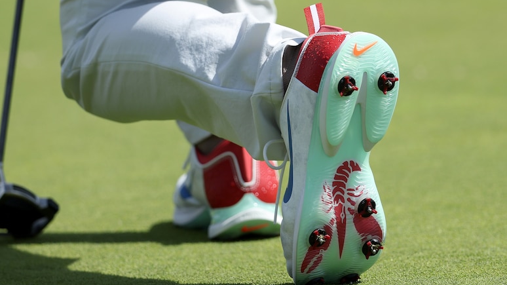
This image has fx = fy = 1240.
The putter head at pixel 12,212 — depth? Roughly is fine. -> 165 centimeters, roughly.
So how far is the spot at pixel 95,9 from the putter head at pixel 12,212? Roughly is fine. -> roughly 39 centimeters
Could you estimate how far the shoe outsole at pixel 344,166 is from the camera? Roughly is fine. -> I'd estimate 121 centimeters.
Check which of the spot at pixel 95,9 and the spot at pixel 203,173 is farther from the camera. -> I'd go with the spot at pixel 203,173.
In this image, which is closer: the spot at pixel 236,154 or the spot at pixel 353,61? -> The nearer one is the spot at pixel 353,61.
